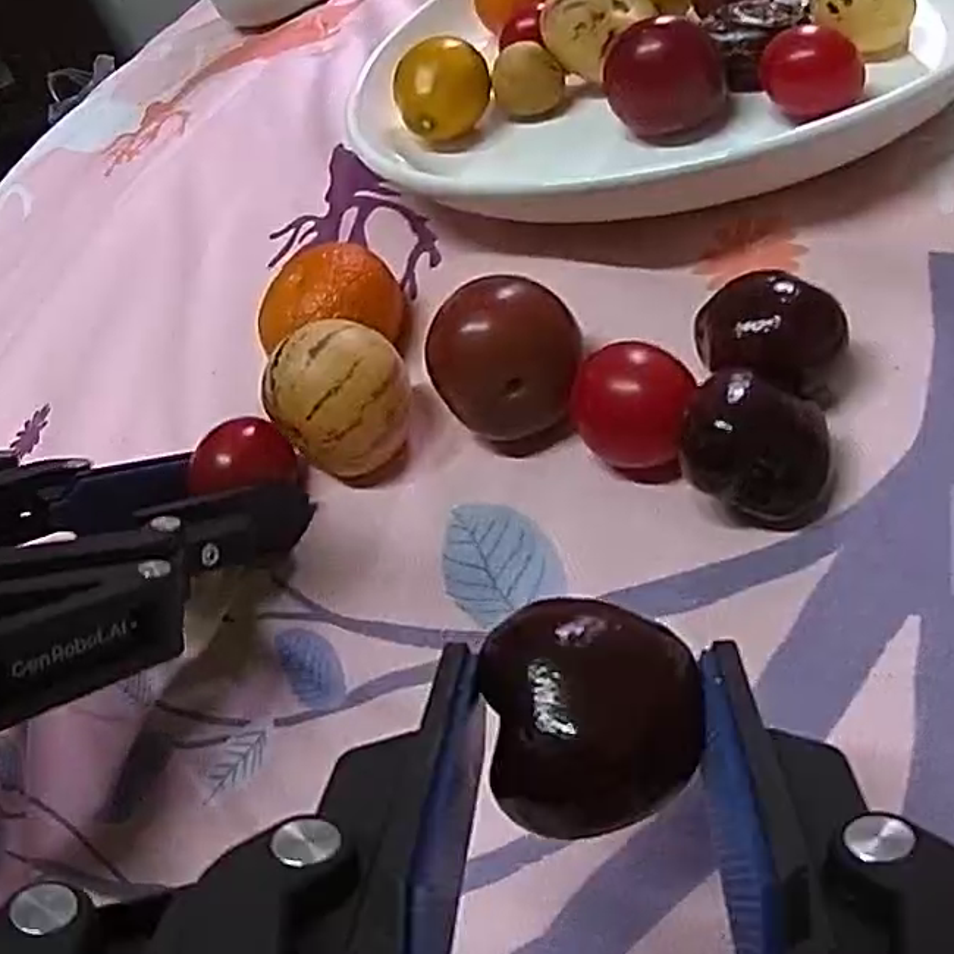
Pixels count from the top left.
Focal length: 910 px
Told to pick the object farther left in the photo, which should the robot choose: the striped pale melon or the dark cherry at pixel 595,692?
A: the striped pale melon
B: the dark cherry
-> A
If a gripper meant to grasp the leftmost of the dark cherry at pixel 595,692 or the striped pale melon in the image slipped onto the other one, which did it end up grasping?
A: the dark cherry
B: the striped pale melon
-> A
Of the statements the dark cherry at pixel 595,692 is nearer or the striped pale melon is nearer, regarding closeness to the lens, which one is an error?
A: the dark cherry is nearer
B: the striped pale melon is nearer
-> B
Using a heat-style depth colormap where near is light and far is dark, would the dark cherry at pixel 595,692 or the striped pale melon be the darker patch? Pick the dark cherry at pixel 595,692 or the striped pale melon.
A: the striped pale melon
B: the dark cherry
-> A
